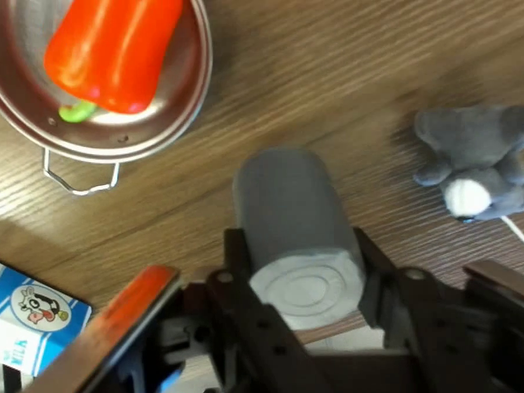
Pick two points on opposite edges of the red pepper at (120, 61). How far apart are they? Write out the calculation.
Physical size ≈ 4.7 cm
Edges: (43, 61), (163, 61)
Apparent size = 163 - 43 = 120 px
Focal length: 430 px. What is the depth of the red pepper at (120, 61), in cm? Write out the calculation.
Depth = focal length × physical size / apparent size = 430 × 4.7 / 120 = 16.8 cm
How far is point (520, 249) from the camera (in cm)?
26.5
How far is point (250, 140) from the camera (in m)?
0.23
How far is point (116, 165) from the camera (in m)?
0.22
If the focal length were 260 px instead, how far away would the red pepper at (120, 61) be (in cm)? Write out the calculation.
Depth = focal length × physical size / apparent size = 260 × 4.7 / 120 = 10.2 cm
